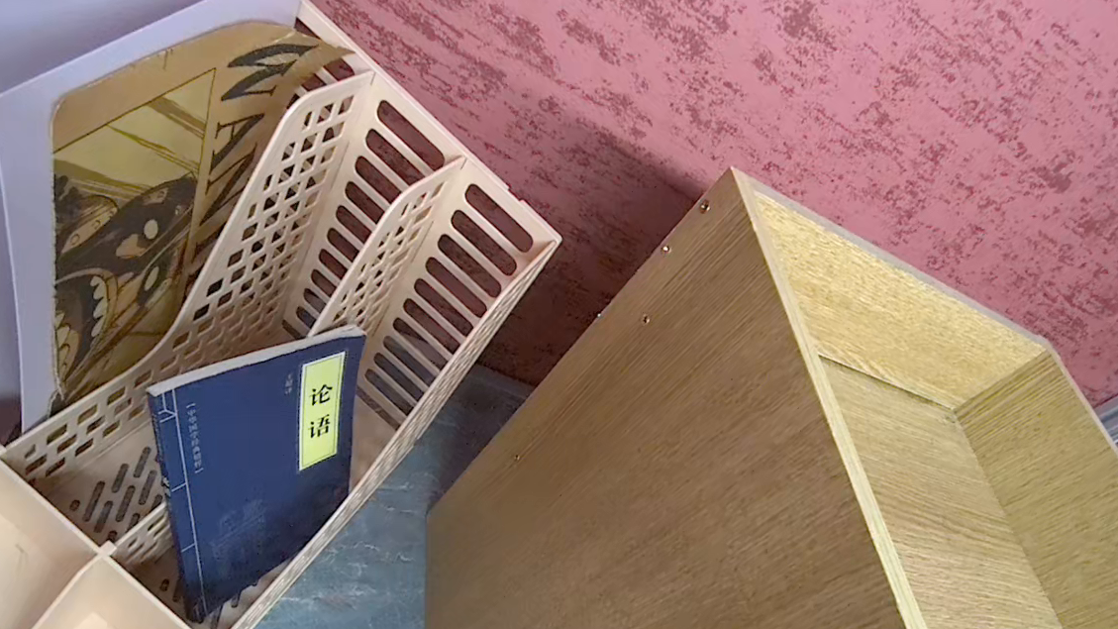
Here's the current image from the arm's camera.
What's the minimum gripper opening that fits around the dark blue book? (in cm) Roughly is fine. Number only.

13

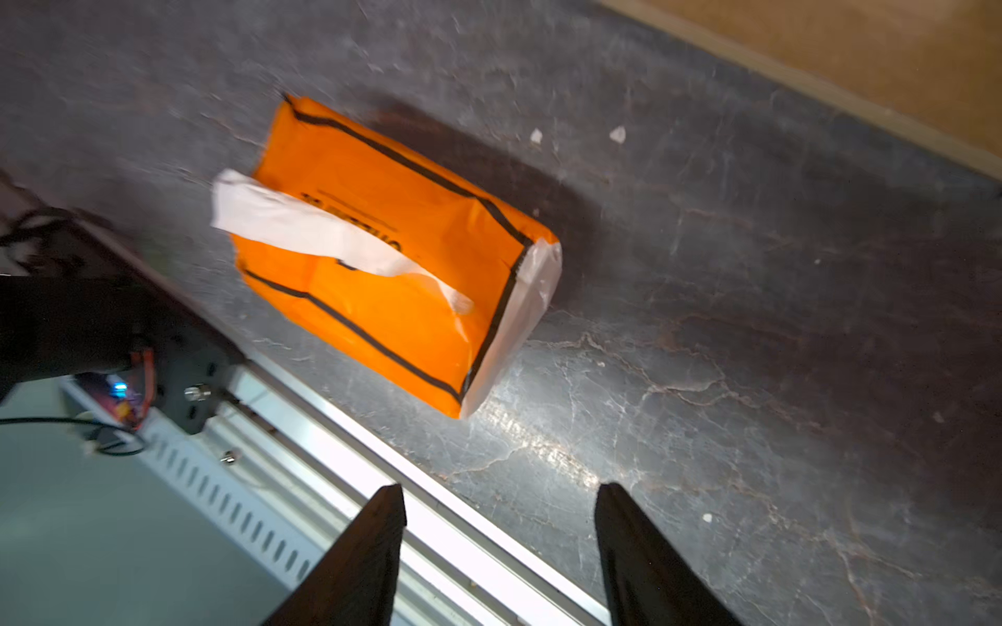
What's the minimum gripper opening that fits around the pale orange tissue pack? (in cm) Roughly is fine. Number only.

10

